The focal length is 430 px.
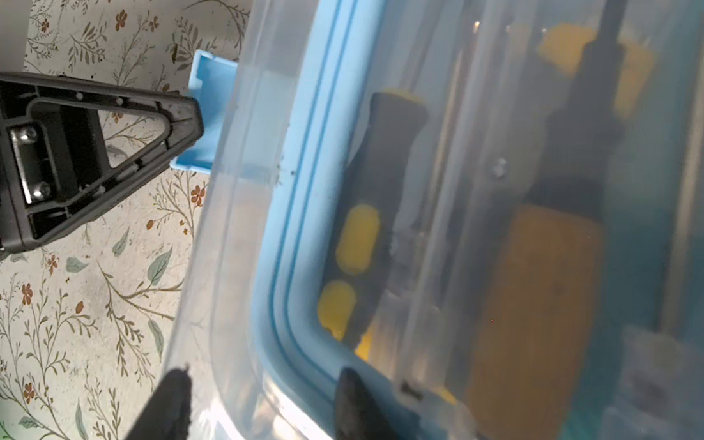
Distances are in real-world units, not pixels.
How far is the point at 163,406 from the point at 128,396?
265 mm

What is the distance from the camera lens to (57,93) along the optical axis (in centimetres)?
14.5

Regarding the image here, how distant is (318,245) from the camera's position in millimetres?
110

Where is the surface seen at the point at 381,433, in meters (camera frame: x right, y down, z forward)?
(0.004, 0.033, 0.081)

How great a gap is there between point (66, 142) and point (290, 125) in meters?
0.112

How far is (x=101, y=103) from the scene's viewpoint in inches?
5.85

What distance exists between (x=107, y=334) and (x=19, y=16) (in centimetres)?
22.6

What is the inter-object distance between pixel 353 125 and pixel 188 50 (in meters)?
0.235

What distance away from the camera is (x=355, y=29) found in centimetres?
10.5

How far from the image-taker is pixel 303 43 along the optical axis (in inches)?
4.43

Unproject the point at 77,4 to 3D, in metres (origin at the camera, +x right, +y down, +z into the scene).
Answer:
(-0.262, -0.193, 0.346)

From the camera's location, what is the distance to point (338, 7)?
10.5cm

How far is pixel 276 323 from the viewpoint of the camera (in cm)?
11.0

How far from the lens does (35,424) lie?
0.343m

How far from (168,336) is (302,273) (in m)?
0.216

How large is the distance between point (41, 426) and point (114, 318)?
0.123m

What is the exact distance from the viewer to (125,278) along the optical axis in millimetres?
305

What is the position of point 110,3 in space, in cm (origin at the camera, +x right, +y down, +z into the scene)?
(-21.4, -17.9, 32.6)
